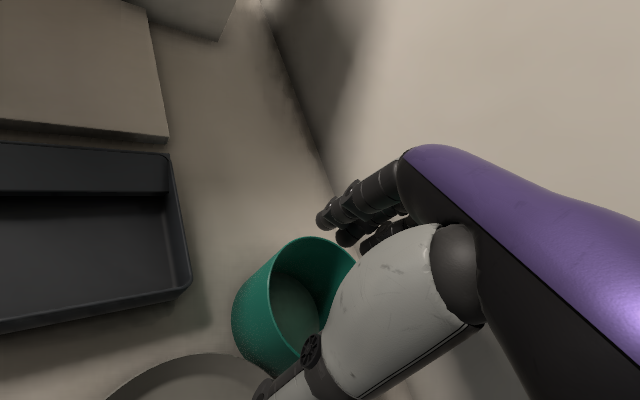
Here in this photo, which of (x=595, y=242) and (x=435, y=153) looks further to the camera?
(x=435, y=153)

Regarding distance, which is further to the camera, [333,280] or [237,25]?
[237,25]

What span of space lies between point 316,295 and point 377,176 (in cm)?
17.4

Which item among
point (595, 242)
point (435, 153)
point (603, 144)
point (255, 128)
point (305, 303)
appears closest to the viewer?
point (595, 242)

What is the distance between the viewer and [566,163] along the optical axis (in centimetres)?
26.3

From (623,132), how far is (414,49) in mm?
212

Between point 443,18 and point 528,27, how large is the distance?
0.09 metres

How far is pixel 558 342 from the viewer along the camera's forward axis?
3.10 inches

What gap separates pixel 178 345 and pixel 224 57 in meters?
0.39

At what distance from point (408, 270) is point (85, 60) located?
14.70 inches

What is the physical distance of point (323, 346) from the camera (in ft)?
0.50

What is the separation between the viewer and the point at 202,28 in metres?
0.46

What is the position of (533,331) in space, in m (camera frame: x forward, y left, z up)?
(0.085, -0.056, -0.034)

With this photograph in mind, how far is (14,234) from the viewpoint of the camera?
0.772ft

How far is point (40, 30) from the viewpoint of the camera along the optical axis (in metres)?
0.31

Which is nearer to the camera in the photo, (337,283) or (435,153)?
(435,153)

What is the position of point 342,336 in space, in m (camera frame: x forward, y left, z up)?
(0.142, -0.010, -0.060)

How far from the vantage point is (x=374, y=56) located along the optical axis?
1.354ft

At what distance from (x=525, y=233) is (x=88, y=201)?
312 millimetres

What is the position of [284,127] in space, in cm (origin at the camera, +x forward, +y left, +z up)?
(47.9, 5.2, 10.7)

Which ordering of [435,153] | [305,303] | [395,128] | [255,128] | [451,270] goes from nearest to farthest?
[451,270]
[435,153]
[305,303]
[395,128]
[255,128]

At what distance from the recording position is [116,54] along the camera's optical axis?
0.35 meters

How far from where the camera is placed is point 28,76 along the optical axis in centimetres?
28.4
